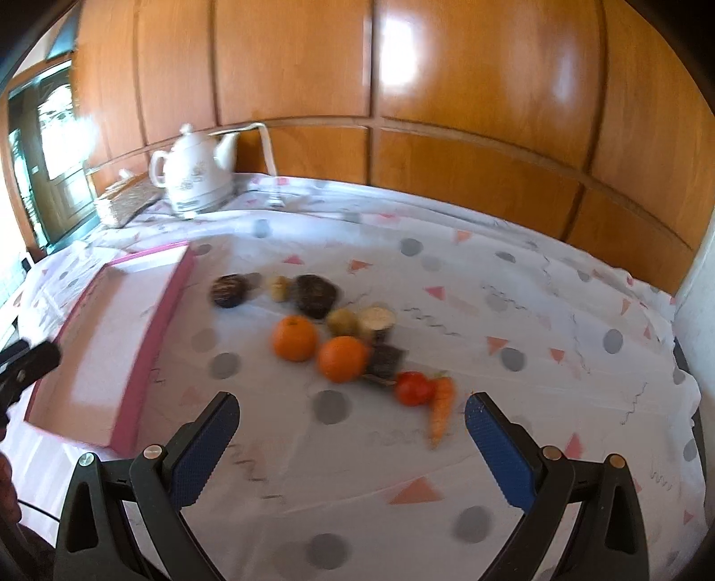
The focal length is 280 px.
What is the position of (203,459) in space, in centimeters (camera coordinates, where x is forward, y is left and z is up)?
(7.2, 4.9, -4.9)

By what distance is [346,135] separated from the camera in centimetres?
43.5

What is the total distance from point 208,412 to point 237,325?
0.195 metres

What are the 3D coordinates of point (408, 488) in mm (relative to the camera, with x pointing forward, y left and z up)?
(162, -40, -124)

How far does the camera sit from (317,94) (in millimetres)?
392

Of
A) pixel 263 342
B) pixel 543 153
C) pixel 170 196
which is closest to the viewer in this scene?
pixel 263 342

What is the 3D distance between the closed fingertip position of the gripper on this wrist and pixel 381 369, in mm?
83

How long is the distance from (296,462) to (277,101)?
595mm

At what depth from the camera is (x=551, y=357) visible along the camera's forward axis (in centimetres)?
24.5

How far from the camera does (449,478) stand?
166mm

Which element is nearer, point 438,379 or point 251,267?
point 438,379

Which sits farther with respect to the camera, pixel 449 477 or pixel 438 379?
pixel 438 379

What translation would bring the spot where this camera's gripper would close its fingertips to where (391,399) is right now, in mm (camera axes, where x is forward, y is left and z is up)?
(88, -32, -36)

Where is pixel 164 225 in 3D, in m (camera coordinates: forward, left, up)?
(0.437, 0.370, 0.171)

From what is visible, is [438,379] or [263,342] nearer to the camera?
[438,379]

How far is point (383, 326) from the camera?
24.6cm

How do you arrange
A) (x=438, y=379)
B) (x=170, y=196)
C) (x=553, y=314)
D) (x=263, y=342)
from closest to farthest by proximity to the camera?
(x=438, y=379) → (x=263, y=342) → (x=553, y=314) → (x=170, y=196)

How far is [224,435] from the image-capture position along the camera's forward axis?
0.091 m

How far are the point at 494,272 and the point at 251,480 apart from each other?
36.3 cm

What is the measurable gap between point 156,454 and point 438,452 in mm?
187

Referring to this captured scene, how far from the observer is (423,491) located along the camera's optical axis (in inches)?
6.27

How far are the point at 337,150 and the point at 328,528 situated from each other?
1.817 feet

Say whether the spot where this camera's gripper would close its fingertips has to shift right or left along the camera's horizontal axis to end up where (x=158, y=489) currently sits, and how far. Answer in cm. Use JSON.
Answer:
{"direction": "left", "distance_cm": 5.0}

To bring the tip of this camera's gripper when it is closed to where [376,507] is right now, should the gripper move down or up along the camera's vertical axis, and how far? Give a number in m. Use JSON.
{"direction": "down", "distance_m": 0.096}

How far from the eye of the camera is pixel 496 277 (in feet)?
1.095

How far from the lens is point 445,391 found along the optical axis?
0.676ft

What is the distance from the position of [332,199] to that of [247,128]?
273 millimetres
